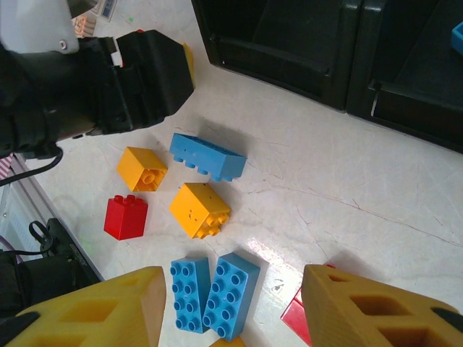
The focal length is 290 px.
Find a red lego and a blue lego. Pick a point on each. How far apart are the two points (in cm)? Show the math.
Red lego: pixel (126, 213), depth ≈ 30.3 cm
Blue lego: pixel (213, 159), depth ≈ 23.1 cm
Gap across the image ≈ 11.1 cm
Depth gap = 30.3 - 23.1 = 7.2 cm
Total distance = sqrt(gap across the image^2 + depth gap^2) = sqrt(11.1^2 + 7.2^2) = 13.2 cm
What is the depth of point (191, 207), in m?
0.244
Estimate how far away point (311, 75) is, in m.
0.175
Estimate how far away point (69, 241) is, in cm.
42.1
